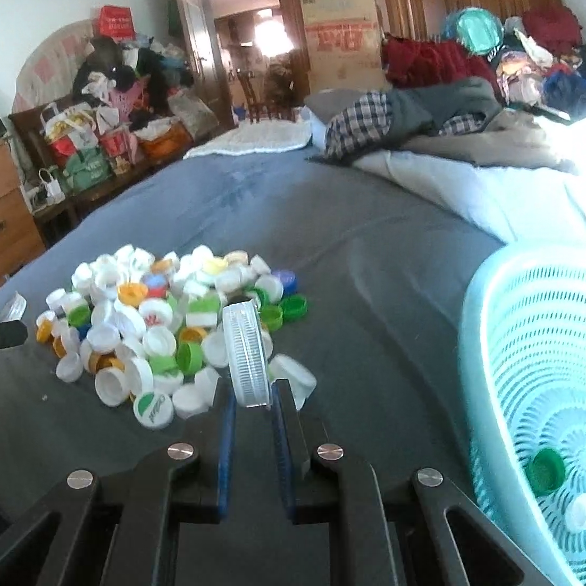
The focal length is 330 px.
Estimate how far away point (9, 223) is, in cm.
95.5
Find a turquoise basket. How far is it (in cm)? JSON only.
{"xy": [520, 333], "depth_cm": 22.0}
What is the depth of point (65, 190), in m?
1.27
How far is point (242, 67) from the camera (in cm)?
352.1
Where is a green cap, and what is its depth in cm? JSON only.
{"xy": [293, 306], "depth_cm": 33.8}
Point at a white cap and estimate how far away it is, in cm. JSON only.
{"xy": [284, 368], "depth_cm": 24.2}
